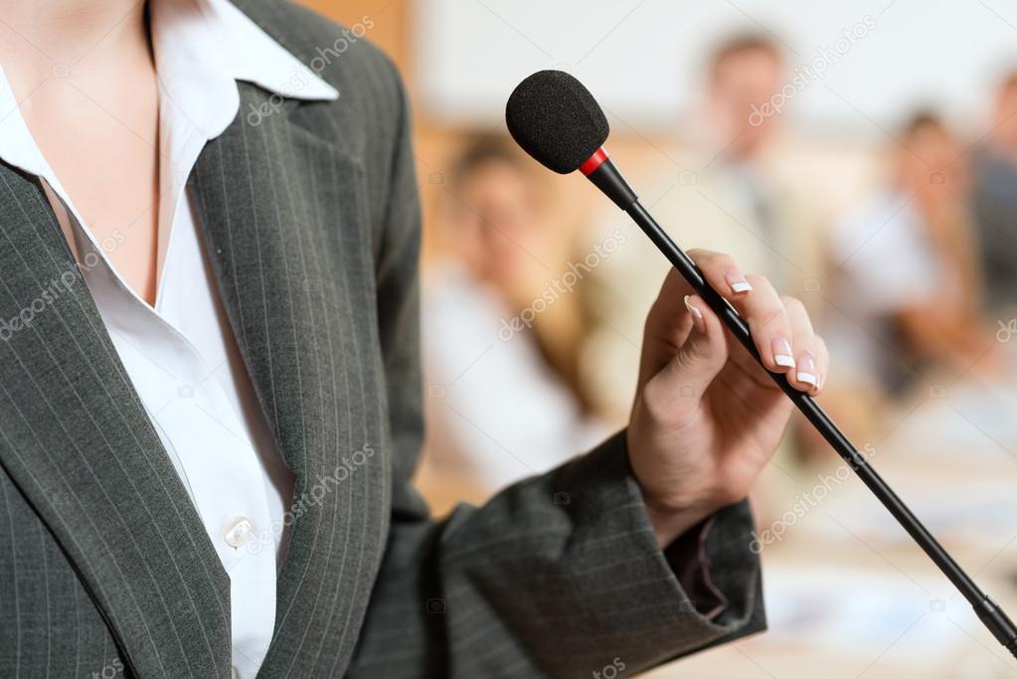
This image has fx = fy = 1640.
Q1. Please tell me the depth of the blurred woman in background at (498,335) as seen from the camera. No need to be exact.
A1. Approximately 294 cm

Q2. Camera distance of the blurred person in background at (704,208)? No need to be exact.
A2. Approximately 273 cm

